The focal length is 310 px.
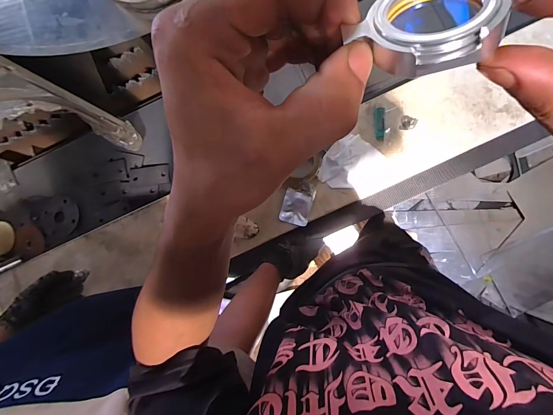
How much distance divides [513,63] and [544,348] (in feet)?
0.902

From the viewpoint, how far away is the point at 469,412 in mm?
211

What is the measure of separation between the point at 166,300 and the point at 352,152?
0.597 m

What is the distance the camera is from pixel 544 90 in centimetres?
10.3

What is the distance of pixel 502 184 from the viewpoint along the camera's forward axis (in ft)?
4.789

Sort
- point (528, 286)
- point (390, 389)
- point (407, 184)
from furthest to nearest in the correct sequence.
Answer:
1. point (528, 286)
2. point (407, 184)
3. point (390, 389)

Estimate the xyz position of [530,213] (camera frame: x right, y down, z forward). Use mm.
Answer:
(1357, 30, 1568)

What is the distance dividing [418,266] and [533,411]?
35.8 centimetres

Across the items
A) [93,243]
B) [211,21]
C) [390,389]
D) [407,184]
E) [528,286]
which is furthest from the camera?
[528,286]

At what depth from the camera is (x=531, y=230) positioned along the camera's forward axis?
156.9cm

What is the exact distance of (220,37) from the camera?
4.52 inches

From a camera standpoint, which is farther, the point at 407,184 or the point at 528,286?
the point at 528,286

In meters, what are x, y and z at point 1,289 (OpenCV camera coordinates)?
(-0.723, 0.216, 0.887)

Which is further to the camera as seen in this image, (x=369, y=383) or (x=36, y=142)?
(x=36, y=142)

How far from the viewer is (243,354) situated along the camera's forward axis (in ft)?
1.615

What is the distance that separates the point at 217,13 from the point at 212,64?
0.016 m

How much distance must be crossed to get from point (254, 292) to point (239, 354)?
138 millimetres

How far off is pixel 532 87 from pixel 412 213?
1.544m

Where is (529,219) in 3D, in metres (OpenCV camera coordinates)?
(1.351, 0.064, 1.567)

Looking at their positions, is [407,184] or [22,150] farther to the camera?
[22,150]

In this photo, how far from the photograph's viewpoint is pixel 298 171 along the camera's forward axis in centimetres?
75.8

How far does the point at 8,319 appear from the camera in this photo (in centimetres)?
75.7

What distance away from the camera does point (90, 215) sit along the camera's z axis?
903 millimetres
